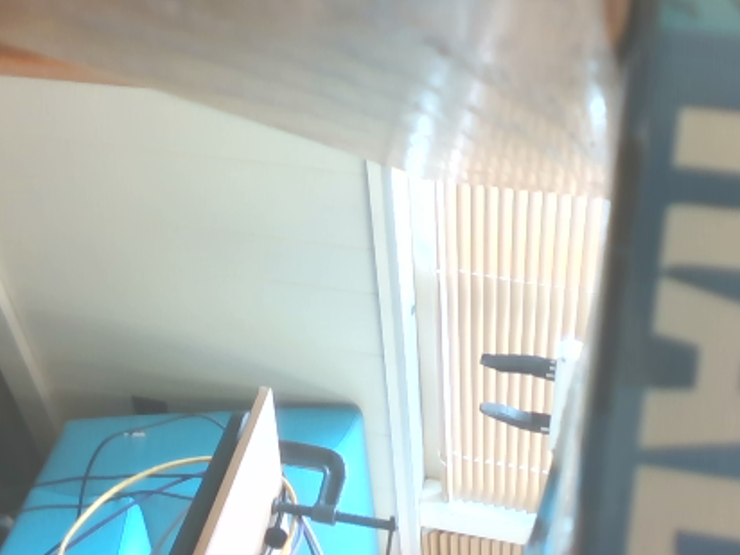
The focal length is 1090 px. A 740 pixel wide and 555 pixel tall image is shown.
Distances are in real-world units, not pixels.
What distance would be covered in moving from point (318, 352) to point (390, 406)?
0.637 feet

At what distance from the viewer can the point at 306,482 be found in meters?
1.62

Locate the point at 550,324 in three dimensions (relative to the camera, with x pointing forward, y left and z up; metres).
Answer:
(2.055, -0.340, -0.088)

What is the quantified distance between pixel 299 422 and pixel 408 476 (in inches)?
11.95

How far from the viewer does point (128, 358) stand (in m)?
2.35

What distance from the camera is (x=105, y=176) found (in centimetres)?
199.7

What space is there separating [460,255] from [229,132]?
473 mm

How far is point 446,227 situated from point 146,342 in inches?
29.15

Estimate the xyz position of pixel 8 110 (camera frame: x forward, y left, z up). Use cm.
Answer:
(193.4, 64.1, 29.7)

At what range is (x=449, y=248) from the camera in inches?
77.45

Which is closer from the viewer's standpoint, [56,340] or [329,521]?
[329,521]

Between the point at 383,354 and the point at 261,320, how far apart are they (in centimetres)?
25.3

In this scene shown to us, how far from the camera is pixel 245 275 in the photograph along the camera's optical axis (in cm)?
210.4

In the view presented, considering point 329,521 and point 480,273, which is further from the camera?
point 480,273

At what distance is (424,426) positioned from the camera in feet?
7.80

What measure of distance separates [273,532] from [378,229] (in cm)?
67.2

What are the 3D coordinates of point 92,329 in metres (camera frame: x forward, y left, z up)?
(2.311, 0.581, -0.108)

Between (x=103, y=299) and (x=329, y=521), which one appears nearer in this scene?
(x=329, y=521)

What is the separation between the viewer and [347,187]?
6.189 feet

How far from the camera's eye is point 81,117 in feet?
6.26

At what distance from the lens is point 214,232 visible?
2038mm

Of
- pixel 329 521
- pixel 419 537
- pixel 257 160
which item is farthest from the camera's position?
pixel 419 537

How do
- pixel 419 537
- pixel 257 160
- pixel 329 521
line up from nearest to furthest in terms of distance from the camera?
pixel 329 521, pixel 257 160, pixel 419 537
